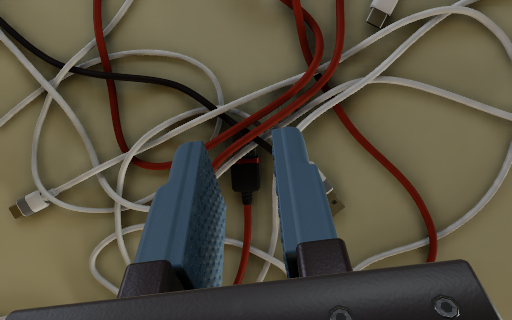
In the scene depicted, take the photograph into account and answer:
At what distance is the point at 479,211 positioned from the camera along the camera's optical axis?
0.179 m

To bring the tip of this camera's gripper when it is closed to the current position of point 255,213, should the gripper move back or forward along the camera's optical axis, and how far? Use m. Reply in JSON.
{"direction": "forward", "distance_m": 0.055}

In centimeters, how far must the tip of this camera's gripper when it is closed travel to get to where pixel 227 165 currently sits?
4.2

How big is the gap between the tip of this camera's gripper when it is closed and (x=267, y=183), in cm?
5.3

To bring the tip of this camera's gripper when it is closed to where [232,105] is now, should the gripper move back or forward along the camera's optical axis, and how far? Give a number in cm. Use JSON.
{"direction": "forward", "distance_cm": 3.4}

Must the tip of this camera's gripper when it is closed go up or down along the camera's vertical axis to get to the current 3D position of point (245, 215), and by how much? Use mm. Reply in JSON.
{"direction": "down", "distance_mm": 26}

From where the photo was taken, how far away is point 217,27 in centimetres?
17.0

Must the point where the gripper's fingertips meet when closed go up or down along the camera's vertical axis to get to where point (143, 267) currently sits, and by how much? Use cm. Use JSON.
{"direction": "down", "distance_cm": 2.1}

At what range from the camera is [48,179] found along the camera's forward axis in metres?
0.191

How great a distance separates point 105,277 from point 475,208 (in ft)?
0.703

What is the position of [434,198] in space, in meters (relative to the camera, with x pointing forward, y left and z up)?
(0.179, -0.097, -0.021)

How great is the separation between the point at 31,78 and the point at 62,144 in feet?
0.127

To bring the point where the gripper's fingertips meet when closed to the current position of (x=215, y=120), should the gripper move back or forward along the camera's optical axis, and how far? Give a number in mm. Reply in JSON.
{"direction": "forward", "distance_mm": 47}

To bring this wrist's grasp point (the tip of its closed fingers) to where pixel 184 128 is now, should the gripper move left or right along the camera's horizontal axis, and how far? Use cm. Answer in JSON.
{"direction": "left", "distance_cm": 3.4}

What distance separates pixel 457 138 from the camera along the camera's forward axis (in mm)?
173

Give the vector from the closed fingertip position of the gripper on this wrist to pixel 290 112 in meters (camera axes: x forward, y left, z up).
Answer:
(0.033, -0.021, 0.028)

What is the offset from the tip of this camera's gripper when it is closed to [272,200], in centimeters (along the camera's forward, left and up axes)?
(4.5, -1.3, -1.7)

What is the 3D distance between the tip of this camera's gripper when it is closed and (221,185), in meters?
0.057

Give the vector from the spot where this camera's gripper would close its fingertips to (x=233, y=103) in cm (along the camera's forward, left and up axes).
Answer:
(3.4, 0.8, 3.3)

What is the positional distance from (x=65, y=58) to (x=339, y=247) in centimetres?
17.6
